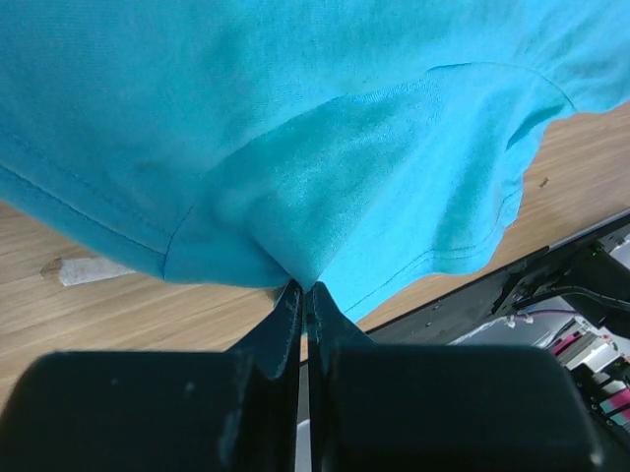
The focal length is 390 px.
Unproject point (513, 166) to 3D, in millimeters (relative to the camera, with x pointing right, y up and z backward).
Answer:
(103, 37, -201)

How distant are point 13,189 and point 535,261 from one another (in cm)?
38.3

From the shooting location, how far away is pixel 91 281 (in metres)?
0.13

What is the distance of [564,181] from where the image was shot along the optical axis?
0.27 m

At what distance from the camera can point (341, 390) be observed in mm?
34

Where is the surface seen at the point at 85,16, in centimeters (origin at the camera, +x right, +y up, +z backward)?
(-4.8, 4.6, -7.9)

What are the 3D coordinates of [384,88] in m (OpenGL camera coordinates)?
(0.023, 0.051, -0.131)

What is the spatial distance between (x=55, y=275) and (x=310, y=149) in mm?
90

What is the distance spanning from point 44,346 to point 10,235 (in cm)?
5.4

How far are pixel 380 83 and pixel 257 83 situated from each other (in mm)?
44

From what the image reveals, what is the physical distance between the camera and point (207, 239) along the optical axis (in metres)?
0.14

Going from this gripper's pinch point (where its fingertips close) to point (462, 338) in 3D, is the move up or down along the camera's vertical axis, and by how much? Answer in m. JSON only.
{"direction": "down", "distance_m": 0.090}

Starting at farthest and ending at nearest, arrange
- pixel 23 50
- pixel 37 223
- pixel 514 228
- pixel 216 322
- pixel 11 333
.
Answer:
pixel 514 228 → pixel 216 322 → pixel 11 333 → pixel 37 223 → pixel 23 50

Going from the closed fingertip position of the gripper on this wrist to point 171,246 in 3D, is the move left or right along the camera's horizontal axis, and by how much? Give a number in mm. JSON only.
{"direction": "left", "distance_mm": 45}

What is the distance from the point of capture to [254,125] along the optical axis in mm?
116

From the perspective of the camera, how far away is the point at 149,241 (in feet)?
0.41

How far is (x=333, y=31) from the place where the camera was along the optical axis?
0.352 ft

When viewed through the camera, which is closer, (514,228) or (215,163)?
(215,163)

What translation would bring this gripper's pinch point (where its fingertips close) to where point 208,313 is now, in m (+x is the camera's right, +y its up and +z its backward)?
(-0.044, -0.015, -0.021)

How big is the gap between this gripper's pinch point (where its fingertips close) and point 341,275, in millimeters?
46

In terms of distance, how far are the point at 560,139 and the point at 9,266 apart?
26.4cm

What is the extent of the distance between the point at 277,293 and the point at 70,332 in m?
0.09

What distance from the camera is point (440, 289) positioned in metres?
0.30

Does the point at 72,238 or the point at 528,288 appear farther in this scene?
the point at 528,288

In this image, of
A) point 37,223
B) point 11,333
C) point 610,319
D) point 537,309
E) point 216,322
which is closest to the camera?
point 37,223

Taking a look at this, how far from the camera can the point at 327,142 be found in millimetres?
131
